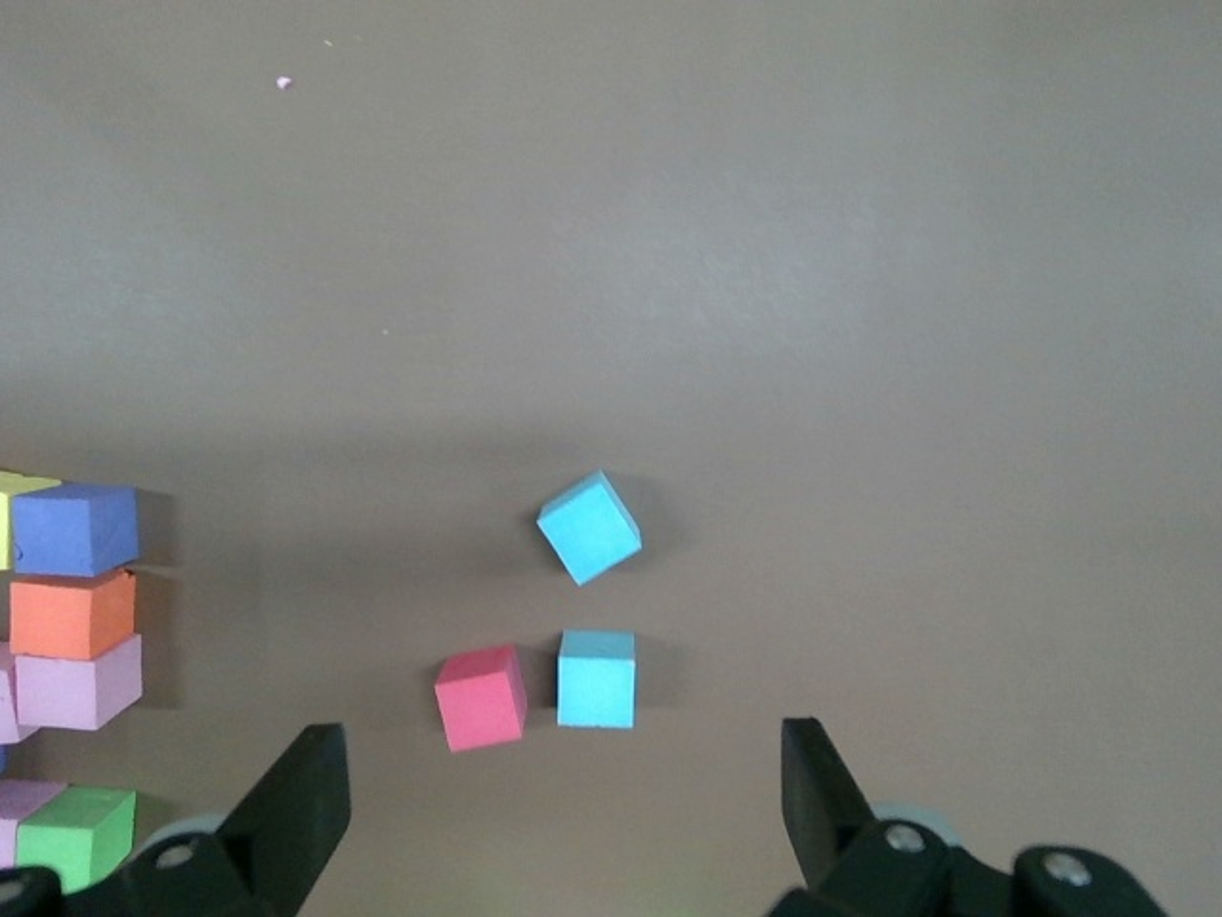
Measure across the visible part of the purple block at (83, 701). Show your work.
Actual span ≈ 5.7 cm
Opposite edges: (76, 661), (88, 729)
Apparent span = √((88 − 76)² + (729 − 661)²) = 69 px
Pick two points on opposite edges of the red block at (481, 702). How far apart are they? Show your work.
Actual span ≈ 7.7 cm
Opposite edges: (472, 652), (490, 743)
Apparent span = √((490 − 472)² + (743 − 652)²) = 93 px
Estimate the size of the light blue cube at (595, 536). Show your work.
Actual span ≈ 6.7 cm
Opposite edges: (567, 492), (613, 564)
Apparent span = √((613 − 567)² + (564 − 492)²) = 85 px
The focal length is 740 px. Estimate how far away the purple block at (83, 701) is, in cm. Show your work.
Depth = focal length × actual span ÷ apparent span = 740 × 5.7 ÷ 69 = 61.1 cm
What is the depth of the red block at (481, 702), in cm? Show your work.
Depth = focal length × actual span ÷ apparent span = 740 × 7.7 ÷ 93 = 61.3 cm
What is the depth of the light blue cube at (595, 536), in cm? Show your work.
Depth = focal length × actual span ÷ apparent span = 740 × 6.7 ÷ 85 = 58.3 cm
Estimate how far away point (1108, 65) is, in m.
0.576
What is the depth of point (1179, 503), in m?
0.633
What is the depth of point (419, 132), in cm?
57.9
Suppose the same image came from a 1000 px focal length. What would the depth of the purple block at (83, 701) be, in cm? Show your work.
Depth = focal length × actual span ÷ apparent span = 1000 × 5.7 ÷ 69 = 82.6 cm
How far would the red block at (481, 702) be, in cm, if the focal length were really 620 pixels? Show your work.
Depth = focal length × actual span ÷ apparent span = 620 × 7.7 ÷ 93 = 51.3 cm
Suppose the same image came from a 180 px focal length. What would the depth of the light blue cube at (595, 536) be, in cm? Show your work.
Depth = focal length × actual span ÷ apparent span = 180 × 6.7 ÷ 85 = 14.2 cm
